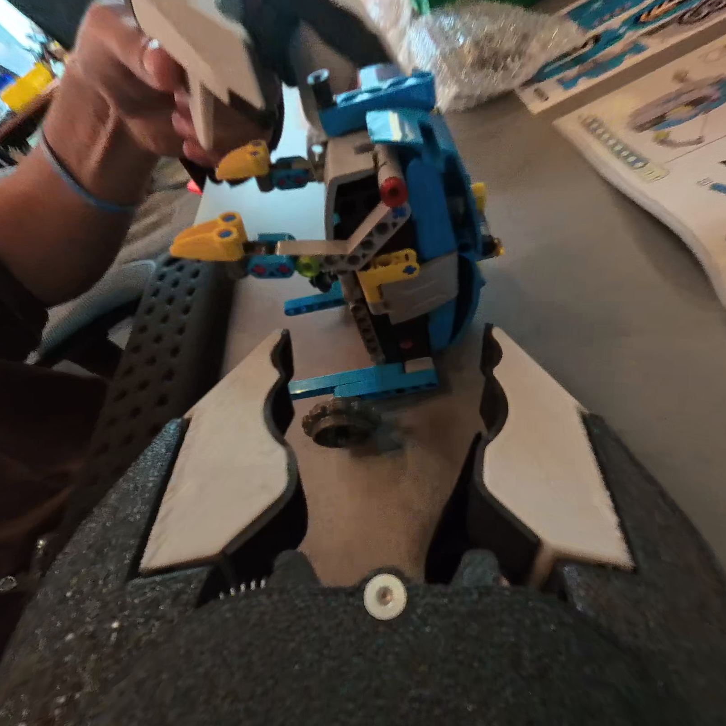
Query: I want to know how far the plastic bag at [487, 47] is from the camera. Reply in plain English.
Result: 27.0 centimetres or so.
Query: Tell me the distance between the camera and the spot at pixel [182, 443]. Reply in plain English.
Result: Roughly 8.5 centimetres.
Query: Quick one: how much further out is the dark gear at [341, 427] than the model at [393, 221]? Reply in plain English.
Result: Estimated 6.4 centimetres.
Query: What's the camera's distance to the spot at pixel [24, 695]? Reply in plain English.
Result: I'd say 4.9 centimetres.
